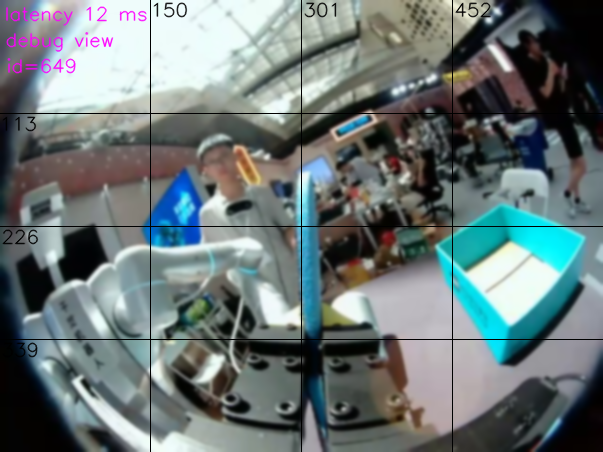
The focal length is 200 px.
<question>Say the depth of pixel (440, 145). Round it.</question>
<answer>3.5 m</answer>
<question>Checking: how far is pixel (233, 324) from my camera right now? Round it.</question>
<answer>2.0 m</answer>
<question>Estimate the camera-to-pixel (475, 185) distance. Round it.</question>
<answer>2.7 m</answer>
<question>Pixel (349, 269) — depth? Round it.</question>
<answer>2.0 m</answer>
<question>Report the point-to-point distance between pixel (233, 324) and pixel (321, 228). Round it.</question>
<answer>1.7 m</answer>
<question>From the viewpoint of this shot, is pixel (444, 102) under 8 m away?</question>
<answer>Yes</answer>
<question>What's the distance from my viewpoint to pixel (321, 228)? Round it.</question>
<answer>2.7 m</answer>
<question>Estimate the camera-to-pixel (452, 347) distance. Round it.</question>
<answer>0.3 m</answer>
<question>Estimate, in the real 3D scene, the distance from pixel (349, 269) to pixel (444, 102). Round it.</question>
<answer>5.8 m</answer>
